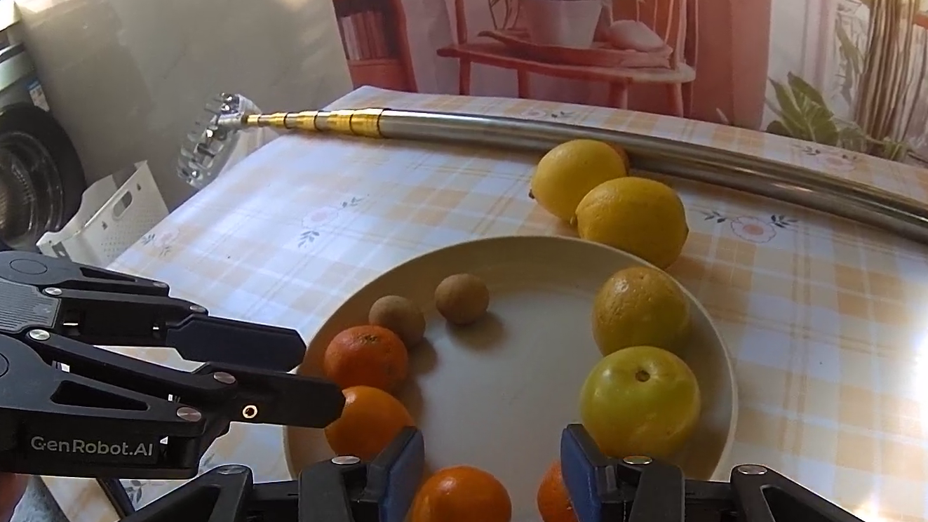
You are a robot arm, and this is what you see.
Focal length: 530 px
Which side edge of the image, left or right, would the green-yellow fruit located at (639, 306) reach if pushed sideways along the longest route out?
1) right 2) left
2
If this photo were rotated 90 degrees counterclockwise, would the lemon located at (639, 217) be above or below the orange located at (374, 417)?
1) below 2) above
2
To keep the orange located at (374, 417) from colliding with the green-yellow fruit located at (639, 306), which sideways direction in the image should it not be moved, right or left?
1) right 2) left
1
